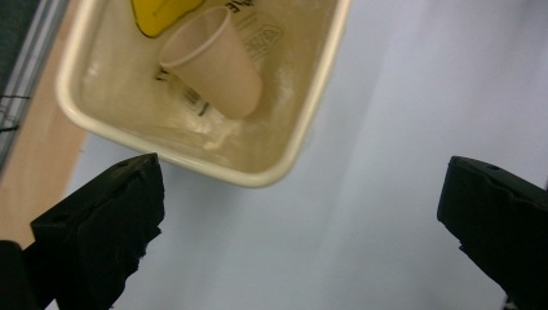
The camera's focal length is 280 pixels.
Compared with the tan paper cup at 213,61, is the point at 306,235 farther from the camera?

Yes

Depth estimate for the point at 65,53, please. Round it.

0.17 m

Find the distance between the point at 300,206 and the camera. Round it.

0.31 m

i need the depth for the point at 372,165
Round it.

0.31 m

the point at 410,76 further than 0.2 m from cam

Yes

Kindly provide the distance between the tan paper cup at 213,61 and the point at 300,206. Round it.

0.17 m

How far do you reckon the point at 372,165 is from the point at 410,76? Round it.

0.11 m

